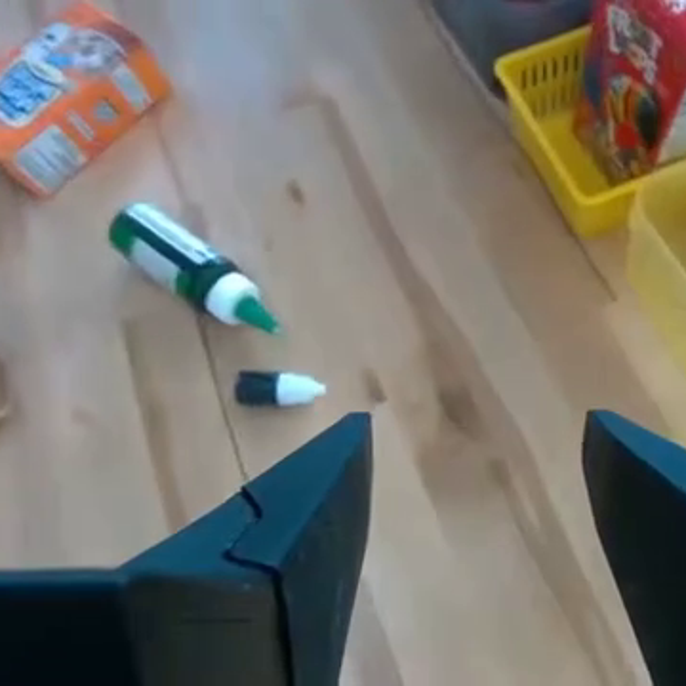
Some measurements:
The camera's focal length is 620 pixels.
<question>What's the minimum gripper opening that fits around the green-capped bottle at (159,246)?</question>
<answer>3.2 centimeters</answer>
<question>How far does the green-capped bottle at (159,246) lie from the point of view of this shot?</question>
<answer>34.9 centimeters</answer>
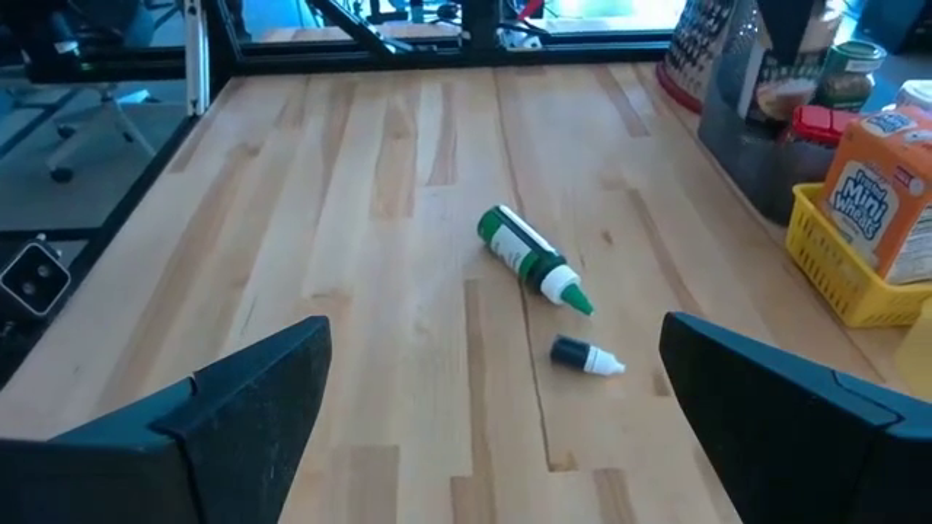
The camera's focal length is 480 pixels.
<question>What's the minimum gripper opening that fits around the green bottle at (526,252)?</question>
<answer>3.5 centimeters</answer>
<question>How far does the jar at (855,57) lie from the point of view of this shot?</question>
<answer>41.4 centimeters</answer>
